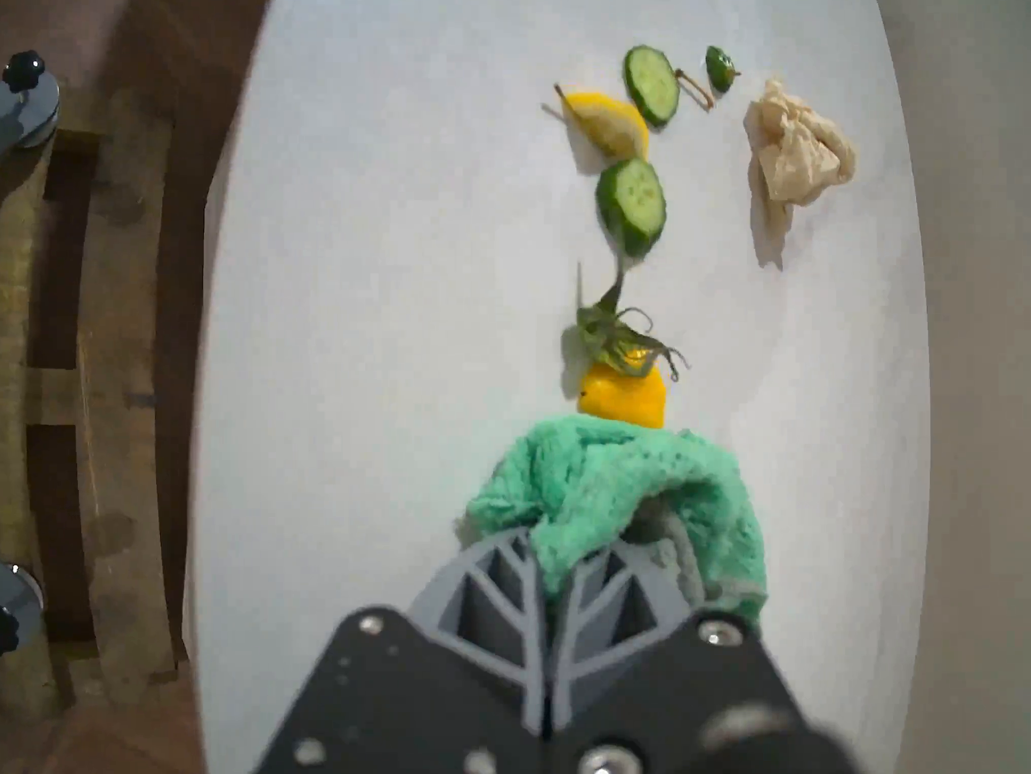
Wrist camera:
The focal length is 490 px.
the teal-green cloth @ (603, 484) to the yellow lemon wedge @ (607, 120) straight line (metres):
0.10
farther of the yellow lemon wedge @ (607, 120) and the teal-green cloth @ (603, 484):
yellow lemon wedge
